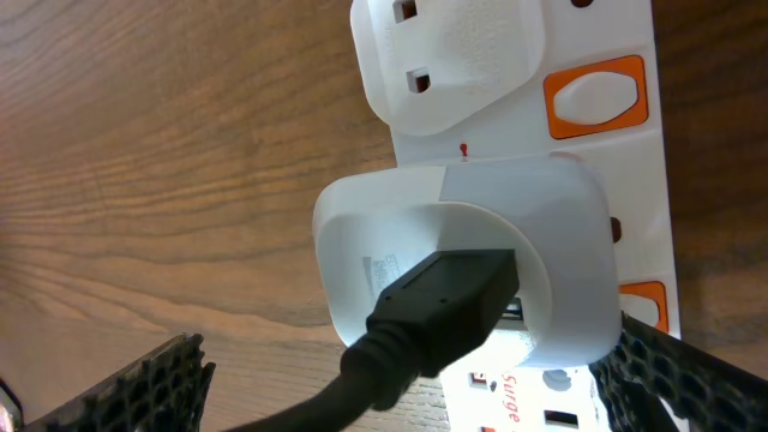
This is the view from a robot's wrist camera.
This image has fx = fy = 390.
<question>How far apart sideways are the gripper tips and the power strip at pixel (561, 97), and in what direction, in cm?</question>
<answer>4.2 to the right</answer>
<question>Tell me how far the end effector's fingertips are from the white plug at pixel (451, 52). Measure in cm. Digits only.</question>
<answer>7.7</answer>
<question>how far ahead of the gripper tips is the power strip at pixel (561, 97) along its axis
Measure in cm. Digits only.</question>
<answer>2.1</answer>
